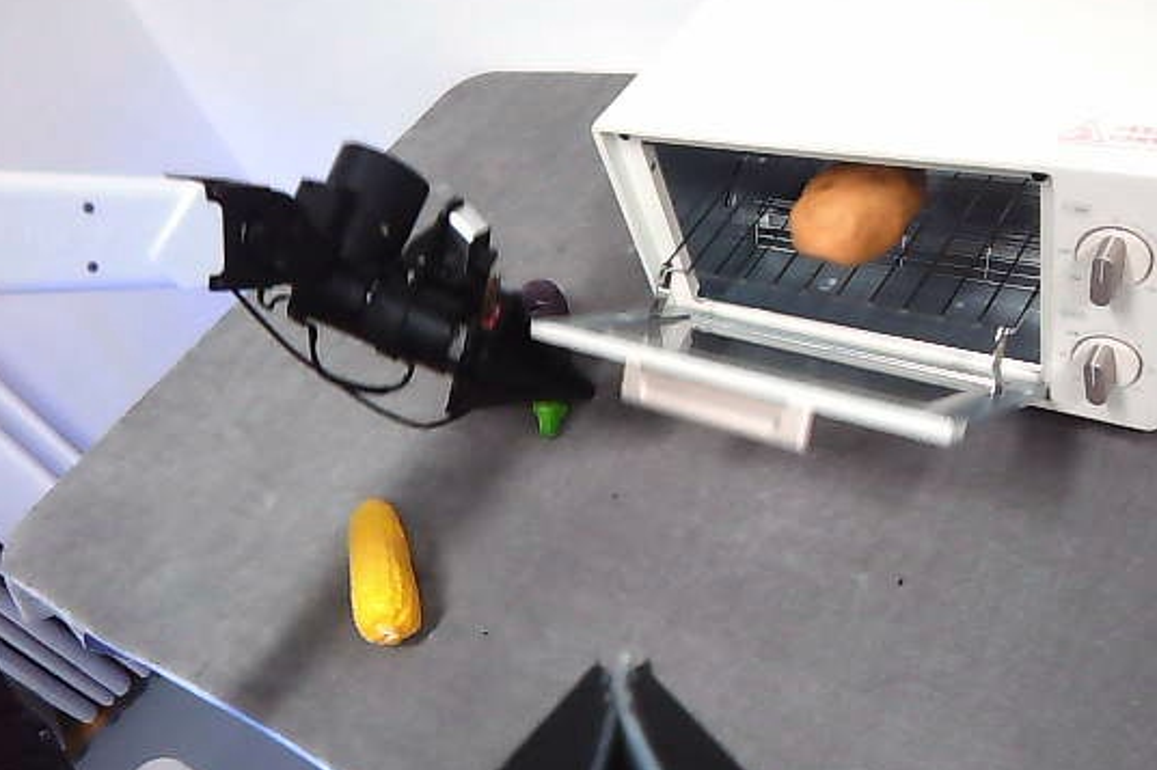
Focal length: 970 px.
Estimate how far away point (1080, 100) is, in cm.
50.1
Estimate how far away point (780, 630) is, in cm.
60.0
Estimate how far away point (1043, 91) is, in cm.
51.5
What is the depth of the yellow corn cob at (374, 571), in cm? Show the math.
Physical size: about 4.3 cm
Opposite edges: (350, 571), (413, 571)
Size in the image = 413 - 350 = 63 px
Distance from the camera = focal length * physical size / size in the image = 970 * 4.3 / 63 = 66.2 cm
